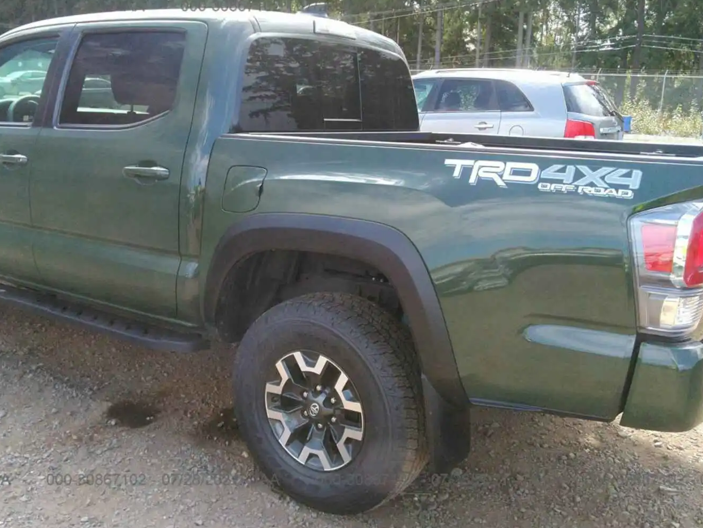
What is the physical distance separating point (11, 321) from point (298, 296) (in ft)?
9.08

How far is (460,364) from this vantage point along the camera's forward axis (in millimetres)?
2558

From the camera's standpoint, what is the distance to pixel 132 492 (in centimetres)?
305

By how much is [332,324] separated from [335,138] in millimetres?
1023

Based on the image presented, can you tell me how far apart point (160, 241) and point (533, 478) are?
6.61 ft

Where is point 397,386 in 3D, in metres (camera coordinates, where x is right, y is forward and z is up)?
(0.17, 2.68, -0.46)

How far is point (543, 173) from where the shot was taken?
2.35 metres

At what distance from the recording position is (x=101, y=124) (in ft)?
11.4

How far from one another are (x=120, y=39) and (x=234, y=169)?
110cm

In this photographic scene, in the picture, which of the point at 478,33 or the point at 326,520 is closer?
the point at 326,520

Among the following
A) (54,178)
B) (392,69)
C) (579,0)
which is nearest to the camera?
(54,178)

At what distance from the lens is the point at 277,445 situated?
298cm

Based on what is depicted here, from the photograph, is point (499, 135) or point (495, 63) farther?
point (495, 63)

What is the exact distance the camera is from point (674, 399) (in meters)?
2.26

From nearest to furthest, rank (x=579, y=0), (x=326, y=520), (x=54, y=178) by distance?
(x=326, y=520) < (x=54, y=178) < (x=579, y=0)

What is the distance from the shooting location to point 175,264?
3.19 metres

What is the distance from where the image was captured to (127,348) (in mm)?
4595

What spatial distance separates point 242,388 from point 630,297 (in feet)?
5.27

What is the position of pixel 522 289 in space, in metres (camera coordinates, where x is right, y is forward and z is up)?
(0.56, 2.39, -0.09)

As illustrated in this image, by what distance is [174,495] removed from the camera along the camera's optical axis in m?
3.04

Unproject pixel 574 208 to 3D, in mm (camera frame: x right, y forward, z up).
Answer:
(691, 2296, 170)

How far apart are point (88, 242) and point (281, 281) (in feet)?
3.35

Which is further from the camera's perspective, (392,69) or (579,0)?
(579,0)
